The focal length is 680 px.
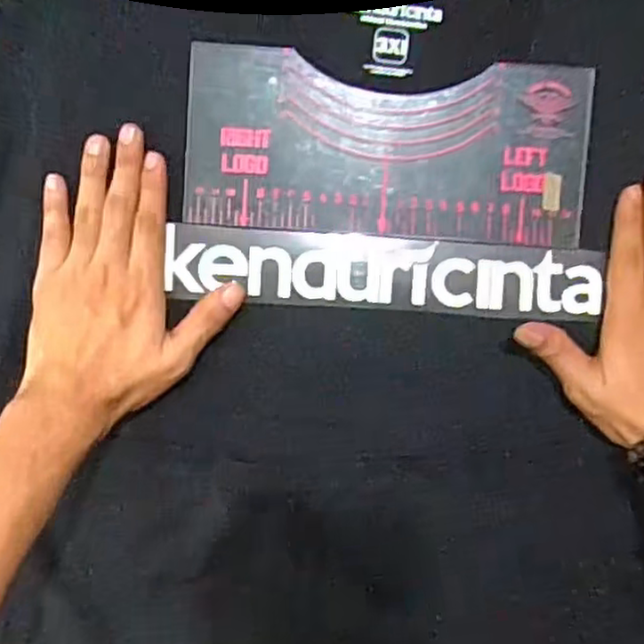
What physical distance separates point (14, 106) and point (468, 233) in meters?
0.31

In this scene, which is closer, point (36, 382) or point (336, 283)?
point (36, 382)

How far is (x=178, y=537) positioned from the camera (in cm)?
46.3

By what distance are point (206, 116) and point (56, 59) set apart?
4.14 inches

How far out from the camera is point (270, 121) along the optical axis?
1.447 feet

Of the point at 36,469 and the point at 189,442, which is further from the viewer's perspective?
the point at 189,442

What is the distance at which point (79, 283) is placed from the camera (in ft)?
1.39

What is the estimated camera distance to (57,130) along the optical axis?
0.44 metres

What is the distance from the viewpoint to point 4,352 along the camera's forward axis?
1.477ft

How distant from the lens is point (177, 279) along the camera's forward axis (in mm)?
450

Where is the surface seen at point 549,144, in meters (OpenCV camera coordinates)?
(0.147, -0.115, 0.443)

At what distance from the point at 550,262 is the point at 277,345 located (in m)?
0.19

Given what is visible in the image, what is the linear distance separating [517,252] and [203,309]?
0.21m

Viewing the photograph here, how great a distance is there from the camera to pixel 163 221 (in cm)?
44.1

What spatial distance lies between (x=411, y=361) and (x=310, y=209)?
0.399 feet

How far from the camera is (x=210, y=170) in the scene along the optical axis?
44.4cm

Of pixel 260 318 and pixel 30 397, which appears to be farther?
pixel 260 318

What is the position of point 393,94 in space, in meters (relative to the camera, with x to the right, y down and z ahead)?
(0.047, -0.148, 0.445)

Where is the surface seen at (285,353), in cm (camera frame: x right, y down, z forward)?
(-2.4, 2.1, 45.7)

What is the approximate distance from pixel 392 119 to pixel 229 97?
0.350ft

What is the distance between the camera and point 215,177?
44.4 centimetres
